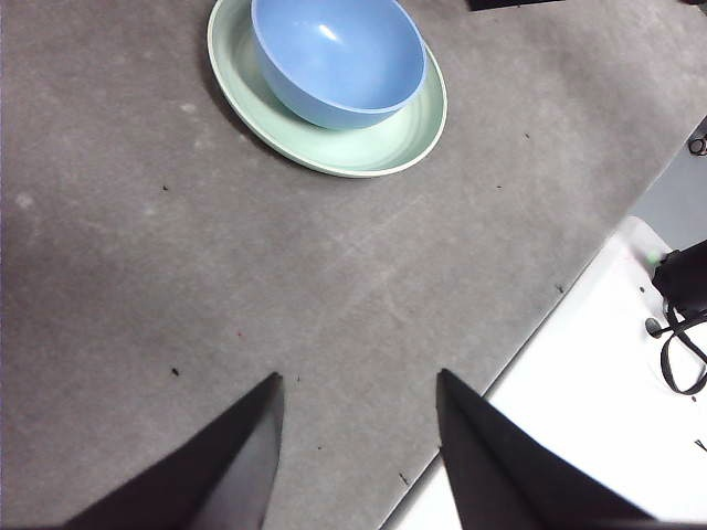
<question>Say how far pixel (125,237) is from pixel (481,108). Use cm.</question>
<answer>about 34.5 cm</answer>
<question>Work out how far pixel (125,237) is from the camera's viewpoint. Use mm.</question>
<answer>about 313 mm</answer>
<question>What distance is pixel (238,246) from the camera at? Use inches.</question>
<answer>about 13.4 in</answer>
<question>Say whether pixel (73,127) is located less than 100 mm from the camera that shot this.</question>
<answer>no</answer>
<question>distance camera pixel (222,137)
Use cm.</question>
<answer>about 36.7 cm</answer>
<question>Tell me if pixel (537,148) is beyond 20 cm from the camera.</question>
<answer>yes</answer>
